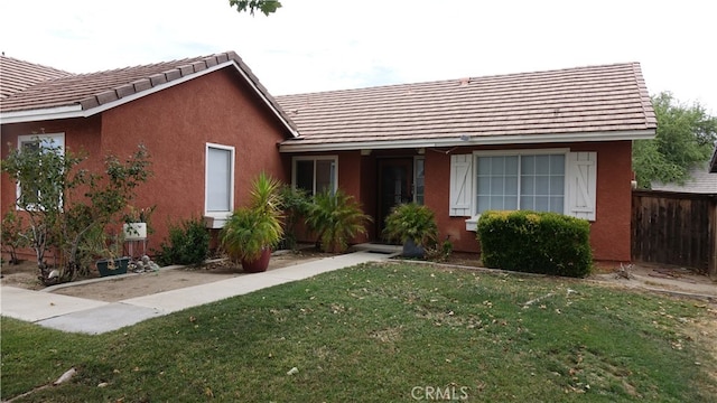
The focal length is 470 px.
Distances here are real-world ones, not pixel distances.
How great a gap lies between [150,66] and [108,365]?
882cm

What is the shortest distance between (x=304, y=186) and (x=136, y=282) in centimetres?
666

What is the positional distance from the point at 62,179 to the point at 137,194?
171 cm

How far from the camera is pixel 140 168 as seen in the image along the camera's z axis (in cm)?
822

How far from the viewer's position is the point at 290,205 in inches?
483

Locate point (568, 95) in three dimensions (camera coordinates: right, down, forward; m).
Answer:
(5.14, -2.59, 11.48)

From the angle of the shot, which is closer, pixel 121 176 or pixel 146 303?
pixel 146 303

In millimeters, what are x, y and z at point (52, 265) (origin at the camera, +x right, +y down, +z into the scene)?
(-5622, 1182, 8609)

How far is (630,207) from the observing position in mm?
9922

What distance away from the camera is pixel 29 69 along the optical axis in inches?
508

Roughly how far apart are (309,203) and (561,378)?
28.8 feet

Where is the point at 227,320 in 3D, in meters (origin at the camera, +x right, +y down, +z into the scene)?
(-1.47, 1.35, 5.30)

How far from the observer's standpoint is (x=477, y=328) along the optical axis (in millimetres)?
5242

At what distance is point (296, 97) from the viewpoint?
17.2 metres

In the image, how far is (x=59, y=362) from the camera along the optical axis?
4.16m

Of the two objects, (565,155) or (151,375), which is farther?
(565,155)

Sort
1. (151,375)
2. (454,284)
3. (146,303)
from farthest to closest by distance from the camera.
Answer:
(454,284)
(146,303)
(151,375)

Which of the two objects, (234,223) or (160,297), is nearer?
(160,297)

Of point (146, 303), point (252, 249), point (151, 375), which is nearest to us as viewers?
point (151, 375)

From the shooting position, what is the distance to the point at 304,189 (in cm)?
1370

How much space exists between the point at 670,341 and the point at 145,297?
21.8 feet

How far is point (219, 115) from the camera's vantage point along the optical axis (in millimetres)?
11195

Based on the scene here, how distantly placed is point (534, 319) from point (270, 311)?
3169mm
